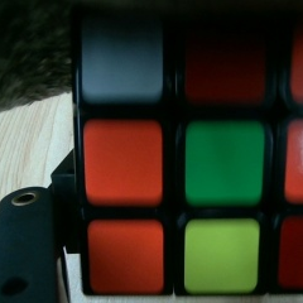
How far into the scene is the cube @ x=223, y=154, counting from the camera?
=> Roughly 0.064m
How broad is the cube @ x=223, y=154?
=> Roughly 0.018m
